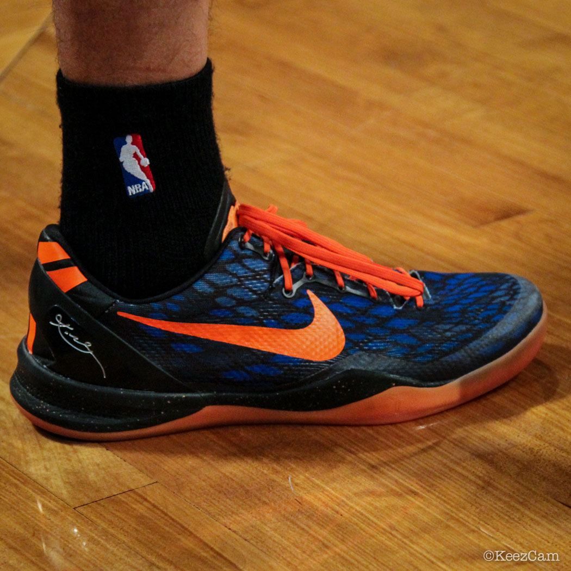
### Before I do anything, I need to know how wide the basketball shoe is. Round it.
5 inches.

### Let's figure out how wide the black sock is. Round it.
4 inches.

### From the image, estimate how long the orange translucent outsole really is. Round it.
12 inches.

